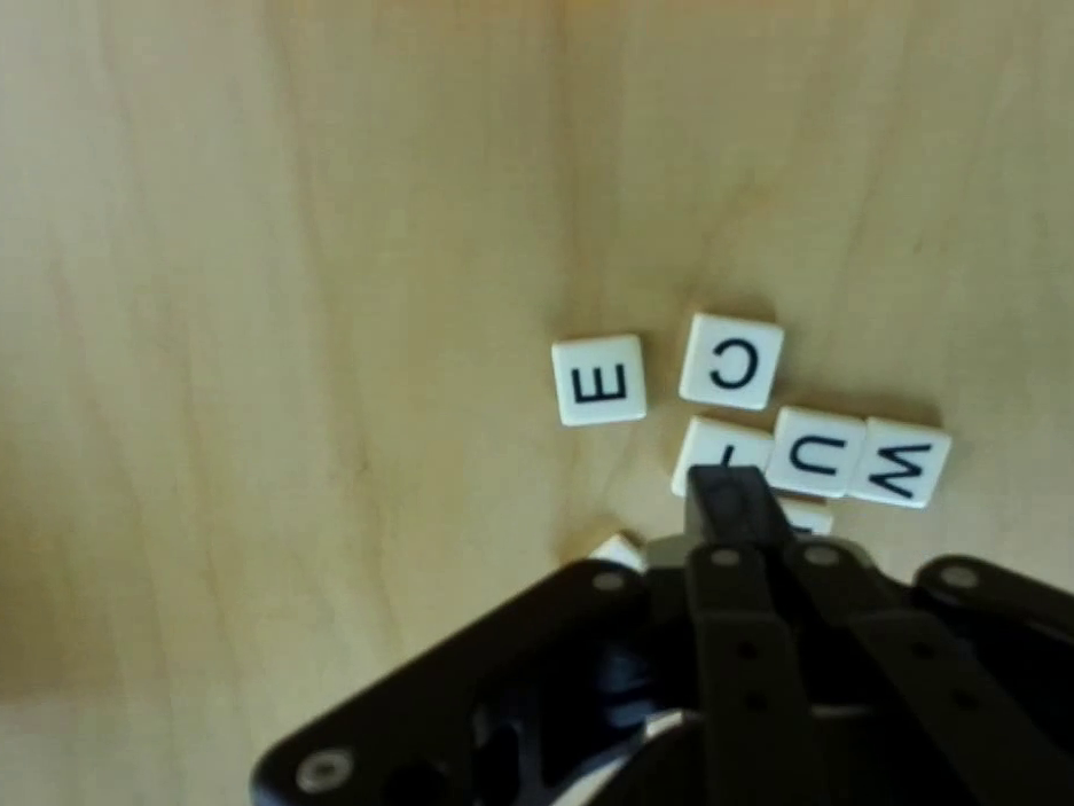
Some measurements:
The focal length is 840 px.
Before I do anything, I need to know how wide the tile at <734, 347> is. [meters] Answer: 0.019 m, roughly.
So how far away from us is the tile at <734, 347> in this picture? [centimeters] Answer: Looks like 17.4 cm.
